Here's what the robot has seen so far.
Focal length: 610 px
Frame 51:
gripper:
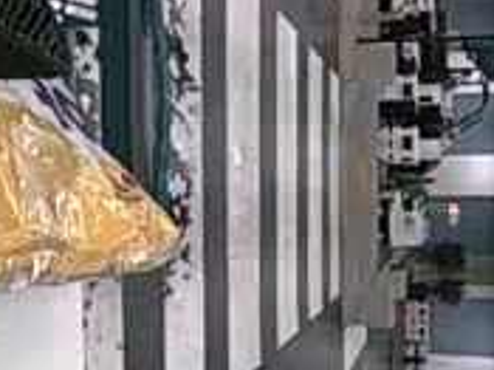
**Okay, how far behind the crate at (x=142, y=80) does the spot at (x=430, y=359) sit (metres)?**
12.95 meters.

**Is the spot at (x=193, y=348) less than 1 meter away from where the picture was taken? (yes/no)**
No.

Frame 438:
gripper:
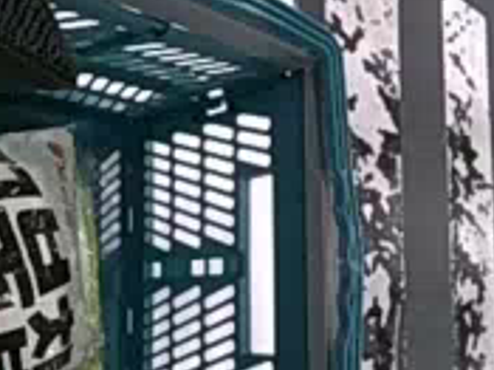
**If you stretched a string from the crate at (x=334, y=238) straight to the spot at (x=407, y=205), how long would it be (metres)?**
1.79 meters.

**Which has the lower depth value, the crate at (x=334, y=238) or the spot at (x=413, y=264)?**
The crate at (x=334, y=238).

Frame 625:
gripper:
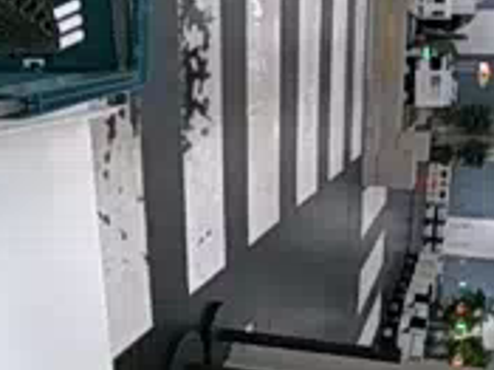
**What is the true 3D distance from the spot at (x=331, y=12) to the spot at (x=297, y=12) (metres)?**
0.88 meters.

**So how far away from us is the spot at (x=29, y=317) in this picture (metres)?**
0.55 meters.

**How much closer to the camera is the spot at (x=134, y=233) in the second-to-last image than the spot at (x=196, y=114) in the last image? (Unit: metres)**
2.17 meters.

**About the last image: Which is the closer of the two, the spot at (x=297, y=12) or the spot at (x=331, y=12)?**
The spot at (x=297, y=12).

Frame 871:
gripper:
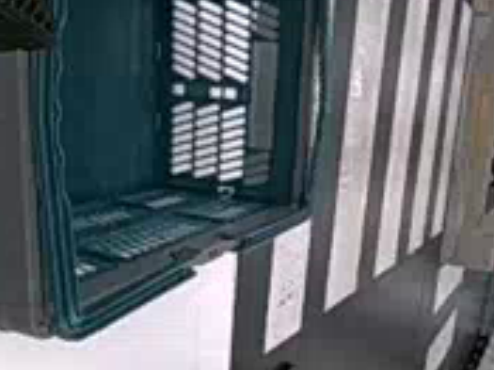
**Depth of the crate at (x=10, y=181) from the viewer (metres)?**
0.26 meters.

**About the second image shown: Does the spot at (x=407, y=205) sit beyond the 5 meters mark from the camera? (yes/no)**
No.

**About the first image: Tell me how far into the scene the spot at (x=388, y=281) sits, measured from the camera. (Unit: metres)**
7.78 meters.

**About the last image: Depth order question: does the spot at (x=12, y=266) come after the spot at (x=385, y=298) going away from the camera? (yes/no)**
No.

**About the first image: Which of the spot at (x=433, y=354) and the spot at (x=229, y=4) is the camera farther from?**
The spot at (x=433, y=354).

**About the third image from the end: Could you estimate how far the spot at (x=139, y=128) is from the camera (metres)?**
0.43 meters.

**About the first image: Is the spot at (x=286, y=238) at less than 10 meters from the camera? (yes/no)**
Yes.

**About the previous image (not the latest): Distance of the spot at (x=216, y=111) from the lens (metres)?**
2.80 meters.

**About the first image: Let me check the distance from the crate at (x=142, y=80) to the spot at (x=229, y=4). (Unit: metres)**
2.94 meters.

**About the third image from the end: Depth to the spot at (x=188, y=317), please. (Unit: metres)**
0.39 meters.

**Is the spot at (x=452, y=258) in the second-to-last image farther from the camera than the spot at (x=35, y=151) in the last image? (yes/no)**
Yes.

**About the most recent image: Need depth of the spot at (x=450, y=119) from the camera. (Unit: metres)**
5.82 meters.

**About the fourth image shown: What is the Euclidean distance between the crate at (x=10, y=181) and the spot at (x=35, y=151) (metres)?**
0.02 meters.

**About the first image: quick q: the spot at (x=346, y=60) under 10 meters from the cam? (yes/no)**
Yes.

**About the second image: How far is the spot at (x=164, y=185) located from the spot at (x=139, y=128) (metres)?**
0.05 meters.

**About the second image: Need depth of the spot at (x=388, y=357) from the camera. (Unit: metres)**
1.86 meters.

